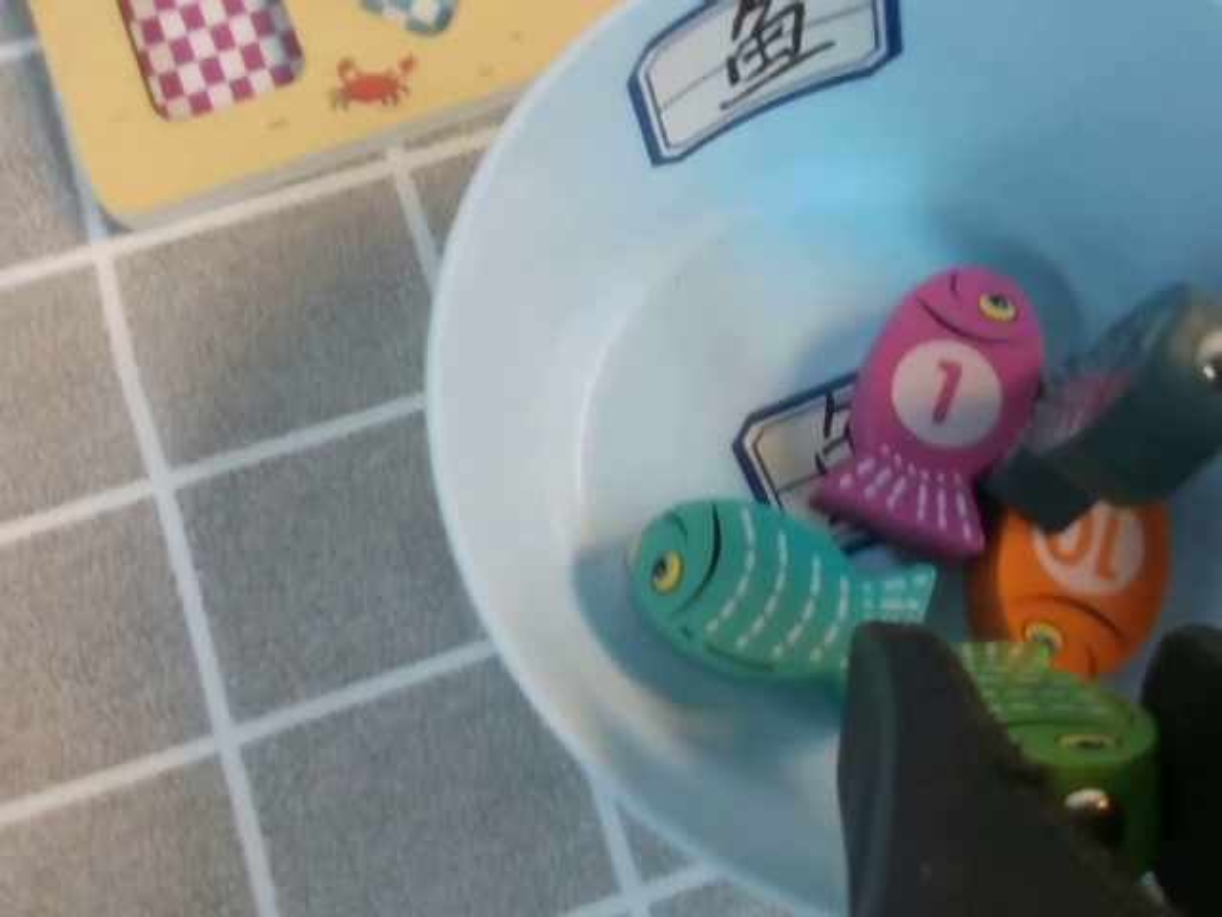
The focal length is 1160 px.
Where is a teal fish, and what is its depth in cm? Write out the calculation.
Location: (755, 583)
Endpoints: (746, 677), (801, 522)
Size in pixels = sqrt((801 - 746)^2 + (677 - 522)^2) = 164 px
Real size: about 2.2 cm
Depth = focal length * real size / size in pixels = 1160 * 2.2 / 164 = 15.6 cm
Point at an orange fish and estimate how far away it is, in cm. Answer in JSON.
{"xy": [1079, 575], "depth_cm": 15.4}
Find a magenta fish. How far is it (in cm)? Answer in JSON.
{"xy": [936, 409], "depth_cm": 15.9}
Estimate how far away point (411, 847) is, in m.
0.158
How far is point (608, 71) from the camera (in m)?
0.143
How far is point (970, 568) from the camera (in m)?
0.161
